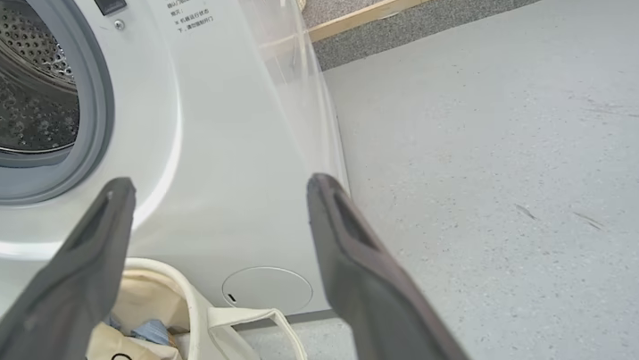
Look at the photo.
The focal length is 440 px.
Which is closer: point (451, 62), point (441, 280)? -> point (441, 280)
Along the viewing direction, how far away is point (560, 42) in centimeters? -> 89.0 cm
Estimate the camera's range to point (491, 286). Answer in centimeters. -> 60.4 cm
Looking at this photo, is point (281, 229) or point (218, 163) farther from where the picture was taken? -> point (281, 229)
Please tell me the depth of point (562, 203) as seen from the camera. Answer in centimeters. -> 65.5 cm
